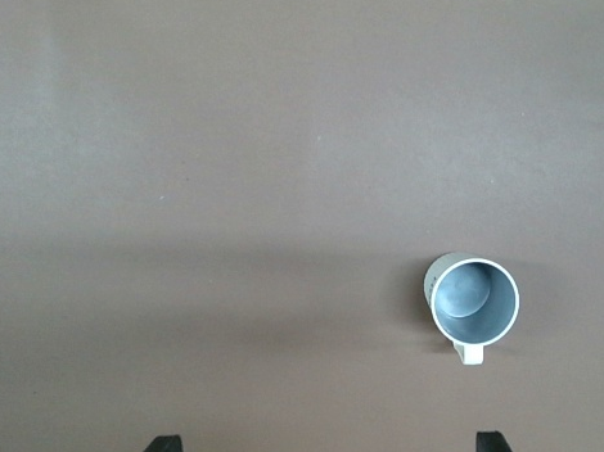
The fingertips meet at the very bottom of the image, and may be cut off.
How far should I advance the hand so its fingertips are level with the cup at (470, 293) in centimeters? 38.6
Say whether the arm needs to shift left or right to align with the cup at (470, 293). right
